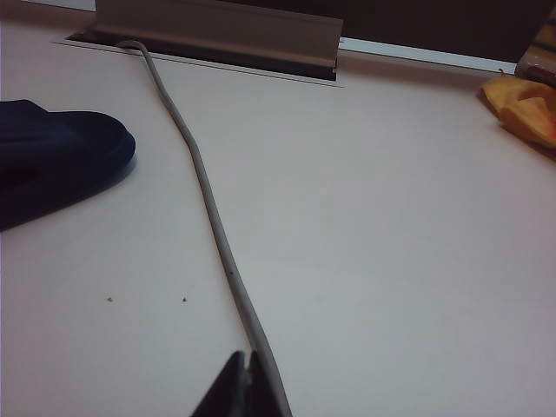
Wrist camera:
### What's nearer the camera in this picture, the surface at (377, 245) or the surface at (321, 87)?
Closer: the surface at (377, 245)

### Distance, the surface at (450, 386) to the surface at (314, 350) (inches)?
Just about 2.8 inches.

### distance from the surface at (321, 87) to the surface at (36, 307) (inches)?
About 16.1 inches.

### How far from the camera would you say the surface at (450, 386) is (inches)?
Approximately 8.1 inches.

